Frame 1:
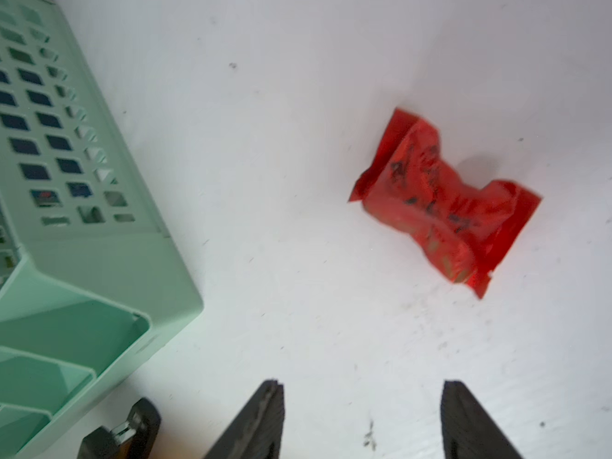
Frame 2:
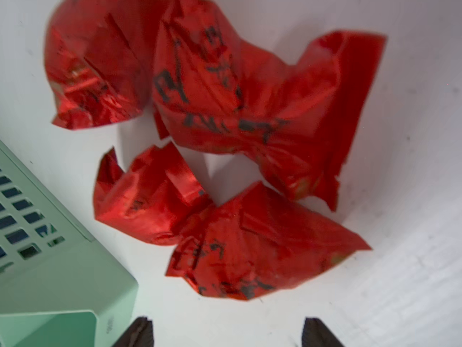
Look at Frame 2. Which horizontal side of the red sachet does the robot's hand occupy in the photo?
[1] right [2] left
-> 1
